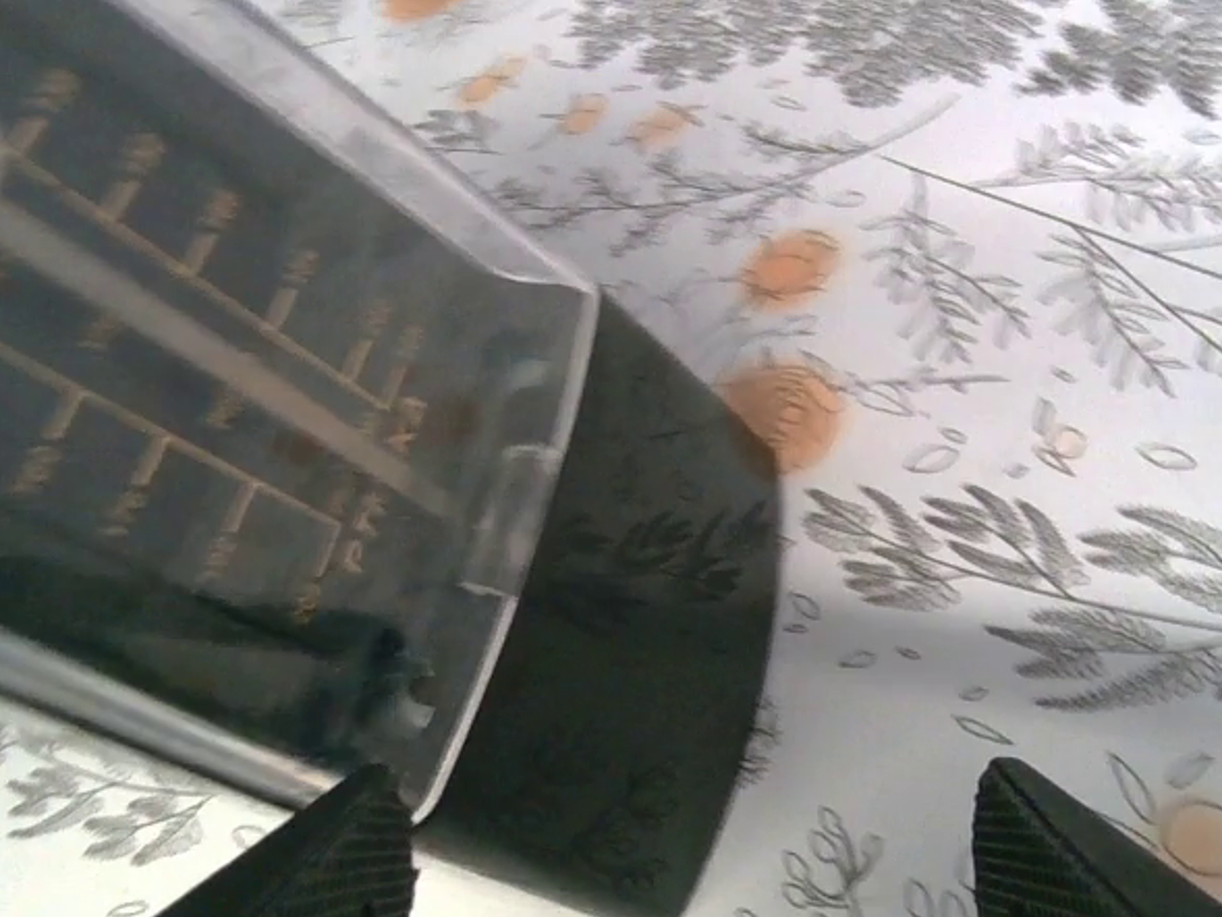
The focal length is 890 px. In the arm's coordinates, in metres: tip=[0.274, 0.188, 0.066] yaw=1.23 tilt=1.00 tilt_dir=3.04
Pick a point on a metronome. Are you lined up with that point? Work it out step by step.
Metronome: at (202, 397)
Going straight down, the gripper lands at: (828, 881)
Offset right in the picture ≈ -0.043 m
Offset up in the picture ≈ 0.040 m
Picture right, in the arm's axes = (cos(yaw), sin(yaw)) = (cos(1.23), sin(1.23)) = (0.334, 0.942)
Picture up, in the arm's axes = (-sin(yaw), cos(yaw)) = (-0.942, 0.334)
Move = offset right × picture right + offset up × picture up = -0.043 × (0.334, 0.942) + 0.040 × (-0.942, 0.334) = (-0.052, -0.027) m
New position = tip + move = (0.274, 0.188) + (-0.052, -0.027) = (0.222, 0.161) m
Distance to move = √((-0.052)² + (-0.027)²) = 0.059 m
Lined up (within 0.02 m)? 0.059 ≥ 0.02, so no
